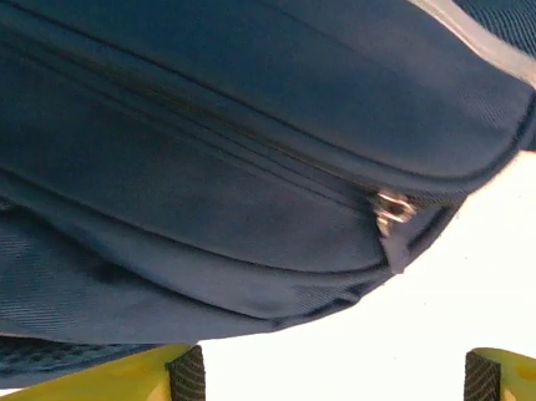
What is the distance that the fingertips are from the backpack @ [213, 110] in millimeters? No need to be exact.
69
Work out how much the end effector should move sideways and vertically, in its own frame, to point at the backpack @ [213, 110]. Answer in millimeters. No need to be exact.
left: 30; up: 36
